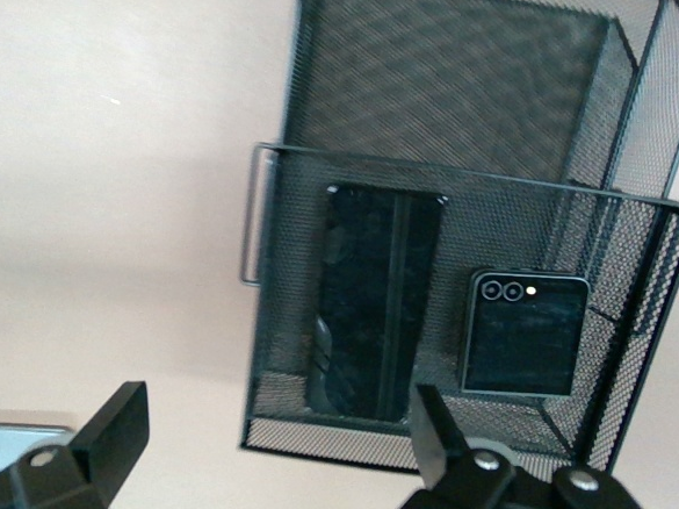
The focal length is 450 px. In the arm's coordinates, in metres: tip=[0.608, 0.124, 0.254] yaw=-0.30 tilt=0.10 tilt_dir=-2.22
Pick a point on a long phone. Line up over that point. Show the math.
Long phone: at (376, 301)
Spot straight below the gripper: (301, 284)
Gap right in the image ≈ 0.047 m
Gap up in the image ≈ -0.010 m
Image right, in the arm's axes = (cos(yaw), sin(yaw)) = (cos(-0.30), sin(-0.30)) = (0.955, -0.296)
Image up, in the arm's axes = (-sin(yaw), cos(yaw)) = (0.296, 0.955)
Move = gap right * image right + gap up * image up = 0.047 * (0.955, -0.296) + (-0.010) * (0.296, 0.955) = (0.042, -0.023) m
Target = tip + move = (0.608, 0.124) + (0.042, -0.023) = (0.650, 0.101) m
Length of the move = sqrt(0.042^2 + (-0.023)^2) = 0.048 m
Lined up to begin with (within 0.02 m)? 0.048 >= 0.02, so no
